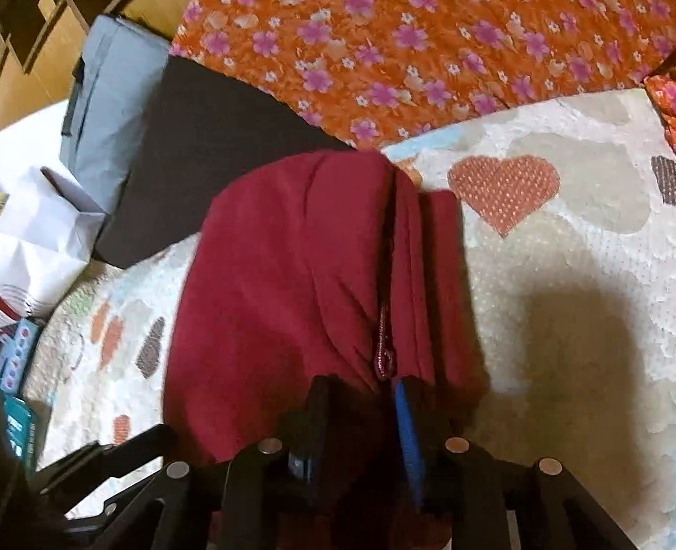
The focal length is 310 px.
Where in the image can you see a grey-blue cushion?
(107,104)

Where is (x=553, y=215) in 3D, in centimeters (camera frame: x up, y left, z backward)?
(4.4, -14.1, -16.6)

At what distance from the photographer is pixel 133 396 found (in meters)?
0.29

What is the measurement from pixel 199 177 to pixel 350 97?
0.24 meters

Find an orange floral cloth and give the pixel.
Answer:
(407, 39)

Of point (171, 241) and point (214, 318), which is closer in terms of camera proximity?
point (214, 318)

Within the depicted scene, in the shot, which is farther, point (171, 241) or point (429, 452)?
point (171, 241)

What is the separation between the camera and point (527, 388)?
0.402 feet

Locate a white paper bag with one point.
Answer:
(37, 244)

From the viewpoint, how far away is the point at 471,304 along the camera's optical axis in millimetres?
164

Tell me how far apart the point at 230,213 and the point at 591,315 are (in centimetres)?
24.5

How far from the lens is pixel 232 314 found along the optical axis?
6.52 inches

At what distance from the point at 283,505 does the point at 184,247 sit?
17.60 inches

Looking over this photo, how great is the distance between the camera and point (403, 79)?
285mm

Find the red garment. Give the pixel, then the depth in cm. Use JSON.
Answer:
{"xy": [297, 275], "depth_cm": 15.7}

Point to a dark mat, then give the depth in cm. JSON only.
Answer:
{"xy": [197, 154], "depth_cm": 38.3}

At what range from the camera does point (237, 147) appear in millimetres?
371

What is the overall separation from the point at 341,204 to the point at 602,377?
0.17 metres

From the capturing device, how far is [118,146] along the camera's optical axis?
1.329 feet

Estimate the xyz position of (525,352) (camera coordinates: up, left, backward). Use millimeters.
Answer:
(-38, -96, -133)

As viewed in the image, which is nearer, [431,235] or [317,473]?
[317,473]

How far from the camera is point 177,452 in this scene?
0.486 feet
